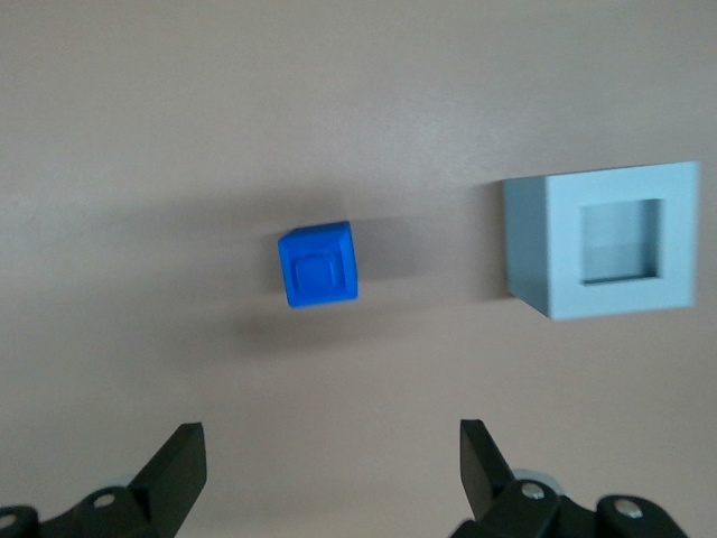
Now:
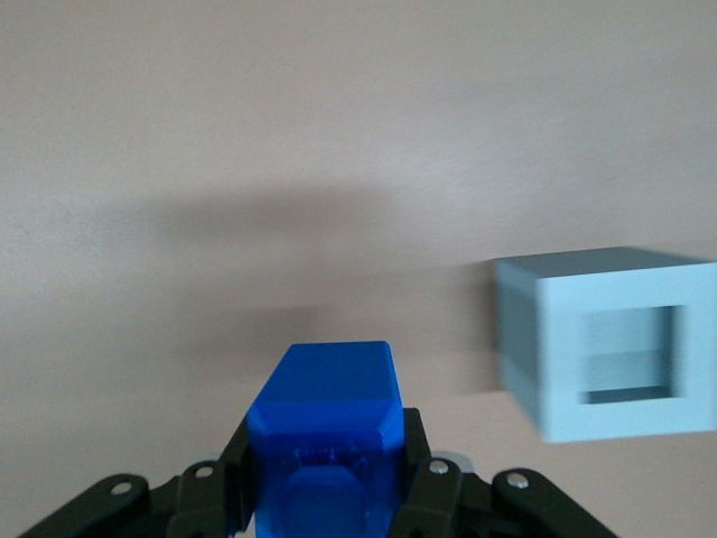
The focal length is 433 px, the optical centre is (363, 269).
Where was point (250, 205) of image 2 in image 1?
[286, 135]
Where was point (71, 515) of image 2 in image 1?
on the gripper
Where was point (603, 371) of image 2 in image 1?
[597, 260]
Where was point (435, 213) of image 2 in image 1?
[449, 139]
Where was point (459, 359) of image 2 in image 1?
[472, 270]
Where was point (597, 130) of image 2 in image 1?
[592, 62]
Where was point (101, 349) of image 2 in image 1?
[154, 267]
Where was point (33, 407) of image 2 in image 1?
[95, 321]
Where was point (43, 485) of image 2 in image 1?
[105, 392]
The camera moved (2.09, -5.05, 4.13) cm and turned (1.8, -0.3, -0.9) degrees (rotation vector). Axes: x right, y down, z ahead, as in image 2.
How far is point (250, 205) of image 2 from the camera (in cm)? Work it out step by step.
In image 1: (286, 135)
Lens distortion: small
Without the rotation = (286, 135) rotated by (-1.8, 0.3, 0.9) degrees = (291, 149)
Shift in y = 149 − 205 = -56 px
Pixels from centre = 149 − 269 = -120 px
Depth = (focal length × move down − pixels from centre × move ahead) / shift = (433 × (-5.05) − (-120) × 4.13) / (-56) = (-2186.65 − (-495.6)) / (-56) = -1691.05 / (-56) = 30.2 cm
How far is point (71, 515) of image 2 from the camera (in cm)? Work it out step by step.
In image 1: it moves with the camera, so can't triangulate
Estimated depth ≈ 9.2 cm
